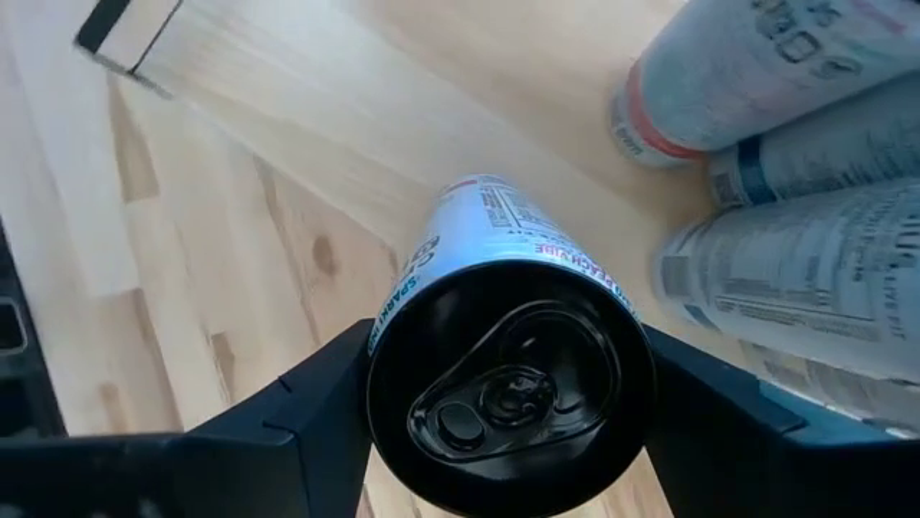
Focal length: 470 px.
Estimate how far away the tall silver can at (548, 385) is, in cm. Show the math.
Physical span ≈ 5.6 cm
Edges: (386, 299), (644, 436)
Span in the image = sqrt((644 - 386)^2 + (436 - 299)^2) = 292 px
Depth = focal length * physical span / span in the image = 470 * 5.6 / 292 = 9.0 cm
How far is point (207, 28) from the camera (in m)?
0.244
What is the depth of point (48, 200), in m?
0.390
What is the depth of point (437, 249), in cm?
9.8
